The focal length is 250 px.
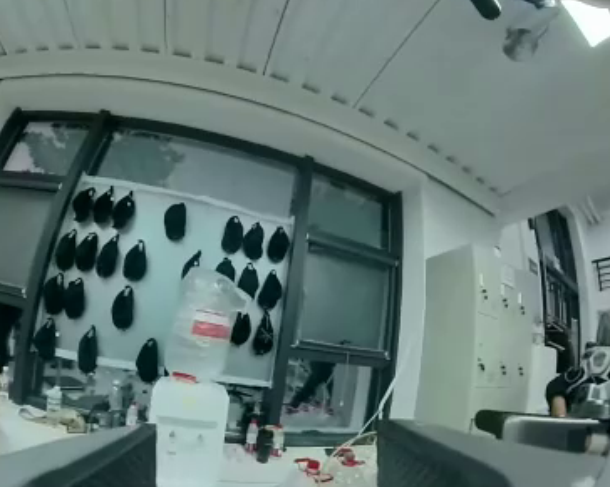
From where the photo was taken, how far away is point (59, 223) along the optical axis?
4.121 feet

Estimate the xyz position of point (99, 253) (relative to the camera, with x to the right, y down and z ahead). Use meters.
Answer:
(-1.323, 0.004, 1.354)

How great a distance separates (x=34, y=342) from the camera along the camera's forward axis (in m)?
0.962

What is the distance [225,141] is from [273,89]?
54.1 cm

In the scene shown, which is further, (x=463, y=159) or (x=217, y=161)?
(x=463, y=159)

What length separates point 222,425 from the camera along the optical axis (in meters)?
0.764

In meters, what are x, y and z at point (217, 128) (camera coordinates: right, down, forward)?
(-0.658, -0.930, 1.909)

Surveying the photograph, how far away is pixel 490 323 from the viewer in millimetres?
1397

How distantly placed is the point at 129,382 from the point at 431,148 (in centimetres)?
305.9

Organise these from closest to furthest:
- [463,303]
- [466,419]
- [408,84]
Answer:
1. [466,419]
2. [463,303]
3. [408,84]

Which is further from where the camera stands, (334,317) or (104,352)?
(334,317)

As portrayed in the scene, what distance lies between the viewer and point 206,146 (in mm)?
1953

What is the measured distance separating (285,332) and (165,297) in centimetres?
82.6

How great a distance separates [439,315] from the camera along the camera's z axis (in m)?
1.622

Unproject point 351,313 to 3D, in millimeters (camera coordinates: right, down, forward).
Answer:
(360, 525, 1882)

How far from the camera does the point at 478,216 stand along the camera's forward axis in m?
2.471

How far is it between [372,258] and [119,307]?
1865 millimetres

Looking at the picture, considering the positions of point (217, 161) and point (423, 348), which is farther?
point (217, 161)

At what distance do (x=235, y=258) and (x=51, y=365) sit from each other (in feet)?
4.857

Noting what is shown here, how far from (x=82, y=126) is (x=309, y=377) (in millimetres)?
2738

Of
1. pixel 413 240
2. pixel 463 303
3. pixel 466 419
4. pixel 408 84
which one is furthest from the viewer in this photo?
pixel 413 240

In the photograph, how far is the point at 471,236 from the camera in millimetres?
2298

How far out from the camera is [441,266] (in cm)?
175.1
